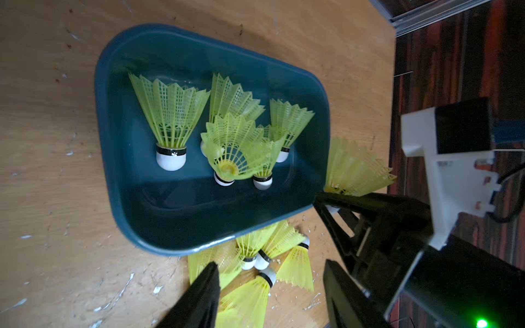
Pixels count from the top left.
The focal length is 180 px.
Q: Which half of the photo could you skip when looking for the shuttlecock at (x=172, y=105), left or right? Format: JSON
A: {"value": "right"}
Q: To fix the centring error on the blue box at (x=175, y=213), should the camera be rotated left or right? Format: JSON
A: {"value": "left"}
Q: If the wrist turned the camera away from the shuttlecock, would it be turning left or right? Format: JSON
A: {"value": "right"}
